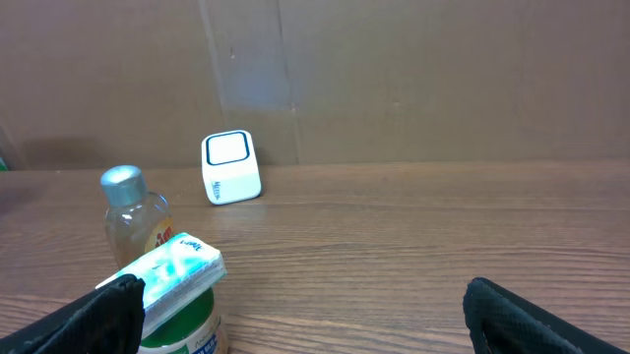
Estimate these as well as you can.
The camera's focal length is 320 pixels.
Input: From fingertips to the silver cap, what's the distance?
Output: Approximately 8.8 in.
